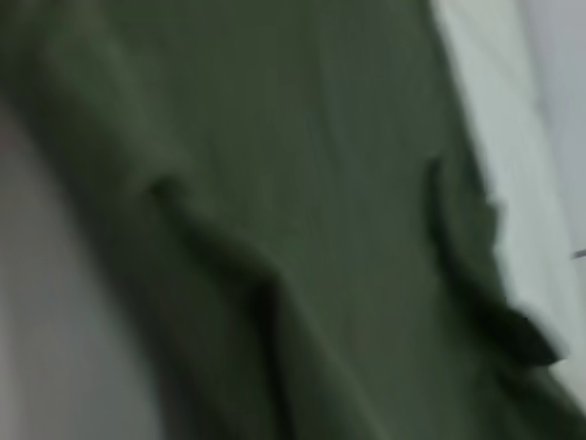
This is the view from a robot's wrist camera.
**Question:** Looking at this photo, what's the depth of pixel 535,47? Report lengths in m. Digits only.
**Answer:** 1.006

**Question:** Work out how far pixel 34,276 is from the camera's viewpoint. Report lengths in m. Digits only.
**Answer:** 0.222

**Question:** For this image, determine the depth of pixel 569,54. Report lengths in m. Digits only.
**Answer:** 0.981

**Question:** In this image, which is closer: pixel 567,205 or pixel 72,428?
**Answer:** pixel 72,428

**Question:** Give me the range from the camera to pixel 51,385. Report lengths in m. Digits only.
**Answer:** 0.215

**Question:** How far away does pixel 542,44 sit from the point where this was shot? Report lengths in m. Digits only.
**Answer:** 1.002

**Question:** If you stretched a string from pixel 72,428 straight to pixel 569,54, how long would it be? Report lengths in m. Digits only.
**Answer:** 0.901

